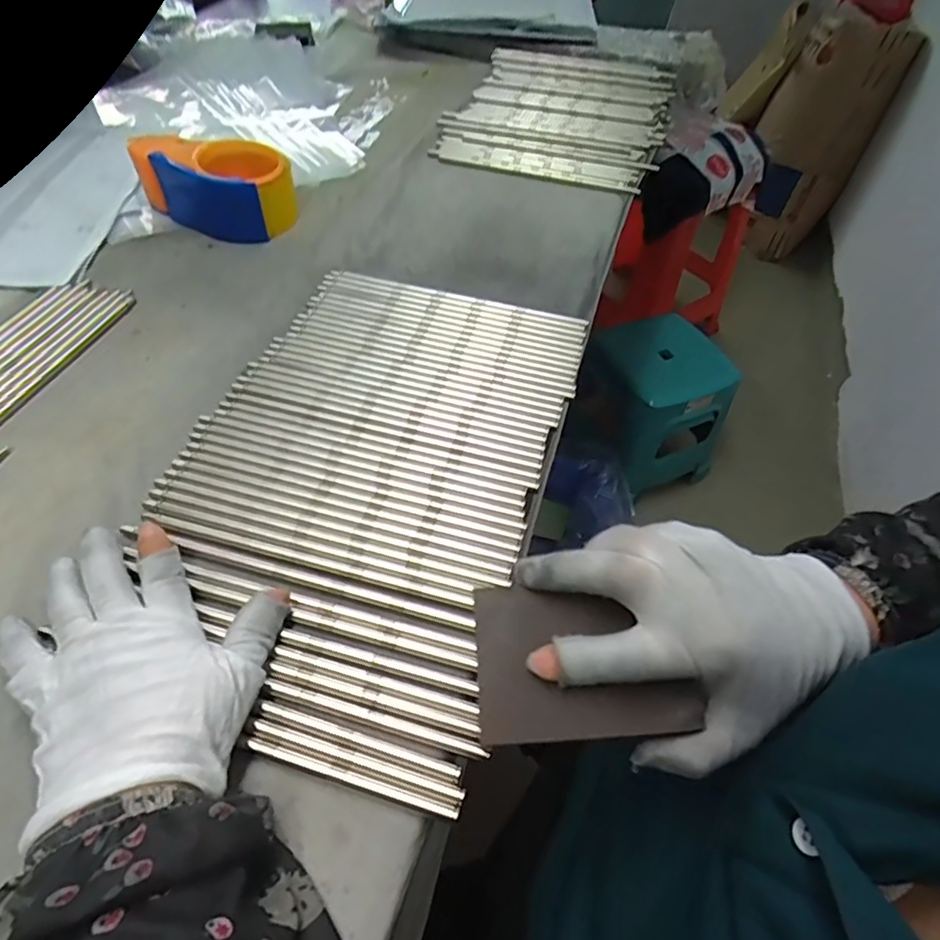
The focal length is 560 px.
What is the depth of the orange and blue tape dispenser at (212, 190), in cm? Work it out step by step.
Edge pixels: (140, 182), (295, 191)
True size ≈ 14.4 cm
Size in pixels = √((295 - 140)² + (191 - 182)²) = 155 px
Depth = focal length × true size / size in pixels = 560 × 14.4 / 155 = 52.0 cm
